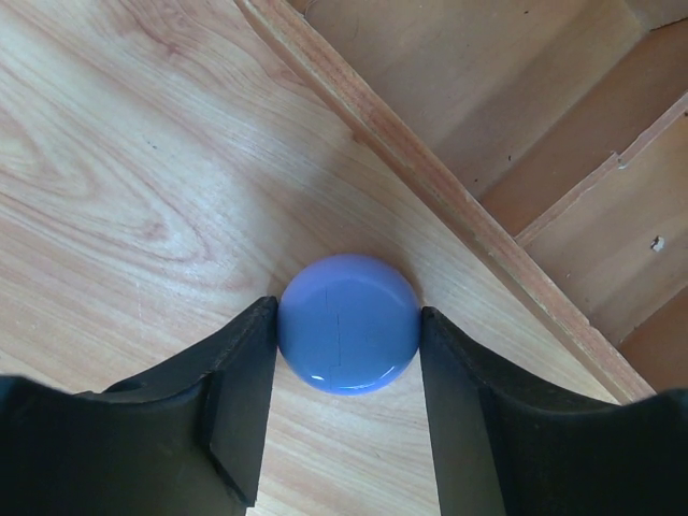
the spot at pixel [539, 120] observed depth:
14cm
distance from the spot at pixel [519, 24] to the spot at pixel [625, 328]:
12cm
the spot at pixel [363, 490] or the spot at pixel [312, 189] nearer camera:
the spot at pixel [312, 189]
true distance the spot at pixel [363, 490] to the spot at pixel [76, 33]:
19cm
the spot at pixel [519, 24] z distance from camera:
13cm
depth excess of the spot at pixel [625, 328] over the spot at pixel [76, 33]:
3cm
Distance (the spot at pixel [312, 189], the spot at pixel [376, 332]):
5cm
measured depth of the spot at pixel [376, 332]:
13cm
